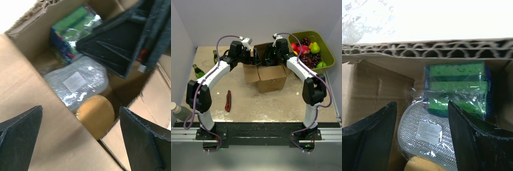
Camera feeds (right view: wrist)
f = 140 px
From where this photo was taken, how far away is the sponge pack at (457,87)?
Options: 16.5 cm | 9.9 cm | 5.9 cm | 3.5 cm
16.5 cm
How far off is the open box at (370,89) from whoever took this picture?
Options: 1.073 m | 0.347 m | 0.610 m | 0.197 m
0.197 m
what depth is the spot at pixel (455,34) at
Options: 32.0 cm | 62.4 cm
32.0 cm
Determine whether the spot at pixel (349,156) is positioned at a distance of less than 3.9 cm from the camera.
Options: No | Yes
No
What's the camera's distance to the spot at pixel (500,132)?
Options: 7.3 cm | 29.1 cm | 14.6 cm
7.3 cm
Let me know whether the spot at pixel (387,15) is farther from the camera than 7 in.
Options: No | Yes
Yes
